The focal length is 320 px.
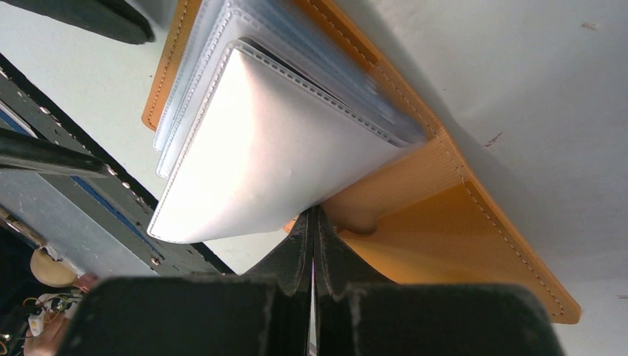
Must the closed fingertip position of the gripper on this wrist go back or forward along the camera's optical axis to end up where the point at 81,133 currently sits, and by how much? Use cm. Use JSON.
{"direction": "forward", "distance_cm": 5.8}

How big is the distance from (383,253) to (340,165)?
0.171 ft

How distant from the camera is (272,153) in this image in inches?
3.69

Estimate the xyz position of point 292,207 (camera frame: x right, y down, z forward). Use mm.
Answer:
(-9, 11, 116)

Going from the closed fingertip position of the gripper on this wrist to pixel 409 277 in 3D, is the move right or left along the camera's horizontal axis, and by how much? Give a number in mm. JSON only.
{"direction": "right", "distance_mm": 40}

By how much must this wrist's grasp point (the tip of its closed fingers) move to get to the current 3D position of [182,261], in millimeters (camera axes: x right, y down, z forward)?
(-116, 56, 129)

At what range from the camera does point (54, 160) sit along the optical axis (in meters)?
0.09

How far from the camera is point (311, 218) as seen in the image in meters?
0.12

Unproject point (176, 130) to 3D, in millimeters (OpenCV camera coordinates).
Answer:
(-49, -17, 111)

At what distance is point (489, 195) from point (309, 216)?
0.06m

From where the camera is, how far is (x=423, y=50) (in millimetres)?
84

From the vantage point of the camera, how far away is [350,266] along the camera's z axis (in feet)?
0.27

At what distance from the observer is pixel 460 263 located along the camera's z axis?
113 millimetres

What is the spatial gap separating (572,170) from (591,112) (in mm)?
18

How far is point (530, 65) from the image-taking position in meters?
0.08

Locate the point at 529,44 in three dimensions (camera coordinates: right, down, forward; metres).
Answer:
(0.049, -0.031, 0.073)

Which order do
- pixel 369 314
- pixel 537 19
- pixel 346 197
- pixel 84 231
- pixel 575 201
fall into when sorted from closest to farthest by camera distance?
pixel 369 314 → pixel 537 19 → pixel 575 201 → pixel 346 197 → pixel 84 231

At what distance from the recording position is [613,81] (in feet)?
0.23

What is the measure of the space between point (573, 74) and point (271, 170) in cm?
8.1

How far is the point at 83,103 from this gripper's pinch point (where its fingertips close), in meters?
0.15

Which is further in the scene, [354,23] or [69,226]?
[69,226]

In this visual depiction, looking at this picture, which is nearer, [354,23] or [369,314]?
[369,314]

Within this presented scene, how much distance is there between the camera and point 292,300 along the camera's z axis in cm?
4.2

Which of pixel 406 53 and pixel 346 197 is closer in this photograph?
pixel 406 53

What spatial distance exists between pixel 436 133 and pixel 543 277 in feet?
0.19

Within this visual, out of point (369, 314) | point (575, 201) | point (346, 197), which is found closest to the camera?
point (369, 314)
